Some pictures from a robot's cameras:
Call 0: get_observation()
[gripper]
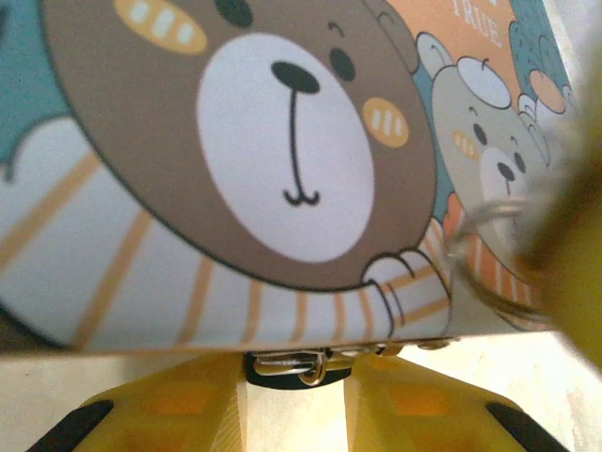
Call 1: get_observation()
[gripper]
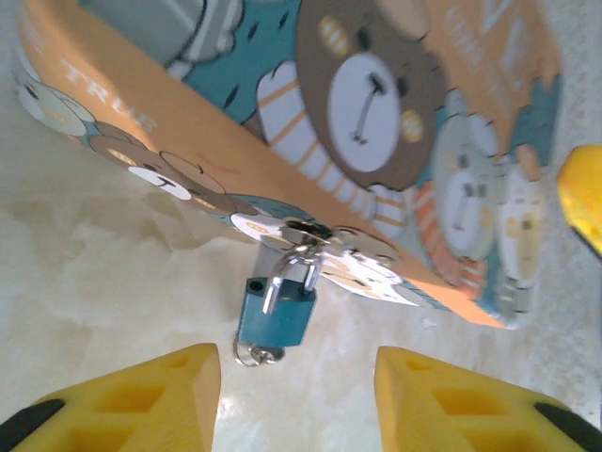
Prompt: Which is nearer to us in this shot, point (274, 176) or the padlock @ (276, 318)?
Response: Depth-wise, of point (274, 176) and the padlock @ (276, 318), the nearer is point (274, 176).

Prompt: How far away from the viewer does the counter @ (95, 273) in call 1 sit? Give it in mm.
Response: The distance from the camera to the counter @ (95, 273) in call 1 is 112 millimetres.

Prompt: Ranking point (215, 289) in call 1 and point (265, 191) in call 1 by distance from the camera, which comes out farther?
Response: Looking at point (215, 289) in call 1 and point (265, 191) in call 1, the one further back is point (215, 289) in call 1.

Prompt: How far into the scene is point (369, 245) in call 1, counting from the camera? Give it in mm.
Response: The camera's distance to point (369, 245) in call 1 comes out to 95 millimetres.

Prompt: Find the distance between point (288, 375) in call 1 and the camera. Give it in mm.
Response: Point (288, 375) in call 1 has a depth from the camera of 159 millimetres.

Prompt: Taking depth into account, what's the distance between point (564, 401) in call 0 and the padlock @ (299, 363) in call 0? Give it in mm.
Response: The distance of point (564, 401) in call 0 from the padlock @ (299, 363) in call 0 is about 209 millimetres.

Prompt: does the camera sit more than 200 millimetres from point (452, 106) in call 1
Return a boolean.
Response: false

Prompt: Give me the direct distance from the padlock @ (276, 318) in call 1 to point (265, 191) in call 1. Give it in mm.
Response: The segment joining the padlock @ (276, 318) in call 1 and point (265, 191) in call 1 has a length of 54 millimetres.

